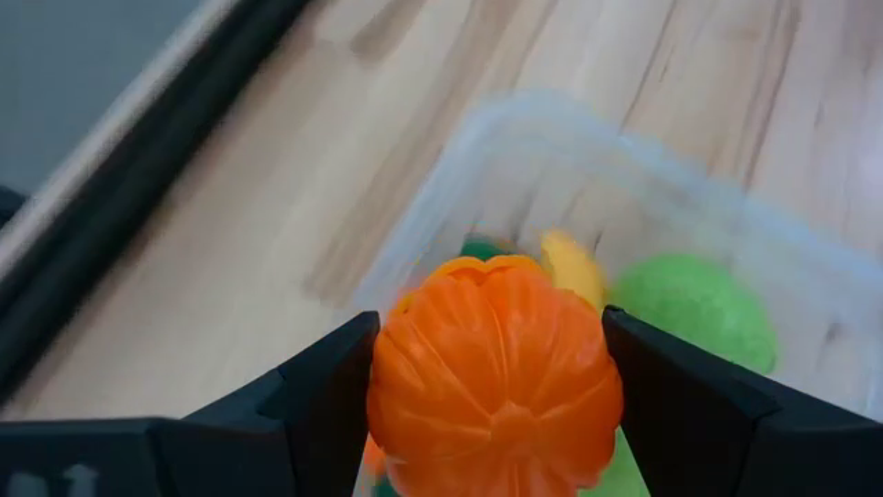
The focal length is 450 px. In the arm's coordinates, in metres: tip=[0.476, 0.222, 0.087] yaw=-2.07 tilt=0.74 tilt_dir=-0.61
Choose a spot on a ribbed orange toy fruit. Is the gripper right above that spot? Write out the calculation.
Ribbed orange toy fruit: pixel (498, 380)
Where the gripper would land: (487, 330)
Gap right in the image: about -0.004 m
Gap up in the image: about -0.014 m
Image right, in the arm's axes = (cos(yaw), sin(yaw)) = (cos(-2.07), sin(-2.07)) = (-0.479, -0.878)
Image up, in the arm's axes = (-sin(yaw), cos(yaw)) = (0.878, -0.479)
Move = gap right * image right + gap up * image up = -0.004 * (-0.479, -0.878) + (-0.014) * (0.878, -0.479) = (-0.010, 0.010) m
New position = tip + move = (0.476, 0.222) + (-0.010, 0.010) = (0.466, 0.232) m
Distance to move = sqrt((-0.010)^2 + 0.010^2) = 0.014 m
Lined up (within 0.02 m)? 0.014 < 0.02, so yes
